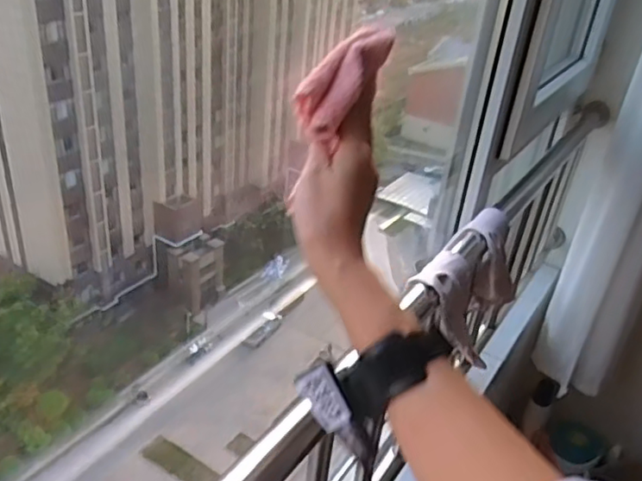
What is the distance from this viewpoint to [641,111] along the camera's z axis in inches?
45.68

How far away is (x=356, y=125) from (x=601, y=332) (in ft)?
3.64

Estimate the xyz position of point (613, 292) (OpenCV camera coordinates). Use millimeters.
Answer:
(630, 111, 1316)

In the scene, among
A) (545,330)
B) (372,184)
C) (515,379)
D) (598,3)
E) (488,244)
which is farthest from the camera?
(515,379)

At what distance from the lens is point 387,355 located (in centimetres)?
39.4

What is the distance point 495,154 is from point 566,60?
54.7 centimetres

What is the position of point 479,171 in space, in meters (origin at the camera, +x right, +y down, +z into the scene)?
(0.233, -0.101, 0.901)

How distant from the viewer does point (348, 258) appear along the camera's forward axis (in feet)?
1.35

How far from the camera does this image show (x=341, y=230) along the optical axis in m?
0.42

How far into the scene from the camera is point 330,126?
1.429 feet

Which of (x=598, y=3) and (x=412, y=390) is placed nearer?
(x=412, y=390)

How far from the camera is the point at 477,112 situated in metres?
0.87

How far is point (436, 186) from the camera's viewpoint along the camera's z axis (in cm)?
93.2

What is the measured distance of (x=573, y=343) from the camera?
1.39 meters

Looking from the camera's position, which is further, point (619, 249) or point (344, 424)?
point (619, 249)

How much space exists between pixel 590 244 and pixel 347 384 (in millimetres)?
1065

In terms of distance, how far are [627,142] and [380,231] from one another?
676mm

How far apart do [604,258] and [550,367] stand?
312mm

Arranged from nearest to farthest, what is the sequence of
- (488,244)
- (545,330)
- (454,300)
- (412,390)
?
(412,390) → (454,300) → (488,244) → (545,330)

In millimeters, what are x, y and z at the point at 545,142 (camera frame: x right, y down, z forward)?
(543, -235, 1479)

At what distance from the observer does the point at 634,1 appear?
4.269 ft

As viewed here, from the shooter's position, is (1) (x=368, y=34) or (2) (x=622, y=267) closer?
(1) (x=368, y=34)

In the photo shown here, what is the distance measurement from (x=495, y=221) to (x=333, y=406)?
522 mm
